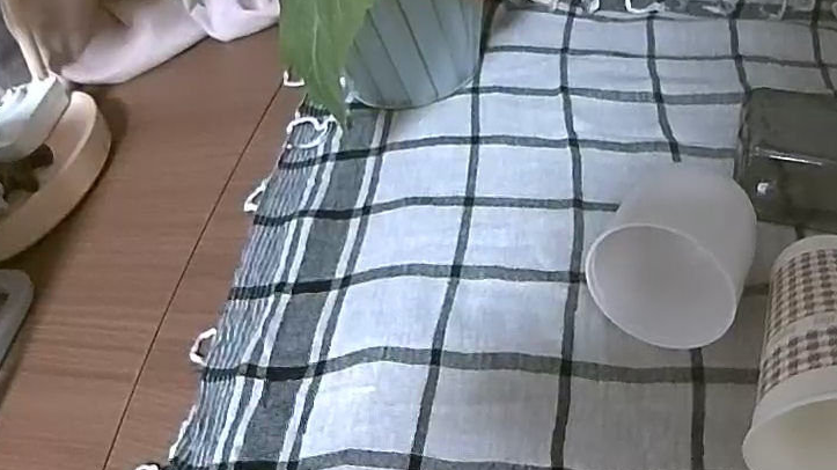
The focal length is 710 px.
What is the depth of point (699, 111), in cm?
43.0
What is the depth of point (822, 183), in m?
0.334
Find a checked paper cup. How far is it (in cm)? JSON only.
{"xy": [835, 426], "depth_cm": 24.2}
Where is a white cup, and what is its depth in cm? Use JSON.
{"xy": [668, 269], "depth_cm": 29.4}
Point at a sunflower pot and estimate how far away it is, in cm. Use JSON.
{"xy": [417, 44], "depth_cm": 41.7}
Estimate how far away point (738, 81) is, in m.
0.446
